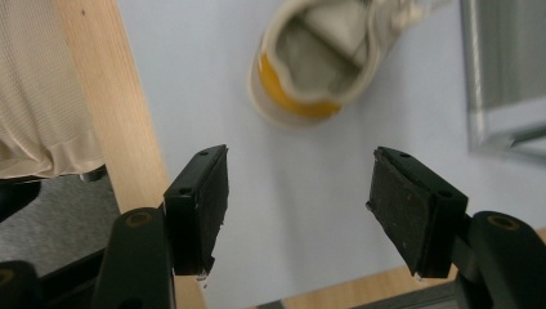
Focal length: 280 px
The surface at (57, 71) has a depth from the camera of 23.6 centimetres.
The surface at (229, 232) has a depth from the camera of 21.2 centimetres.
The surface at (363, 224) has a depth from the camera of 22.2 centimetres.
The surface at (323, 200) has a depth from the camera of 21.3 centimetres.
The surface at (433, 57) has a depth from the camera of 20.0 centimetres.
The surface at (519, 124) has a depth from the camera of 22.0 centimetres.
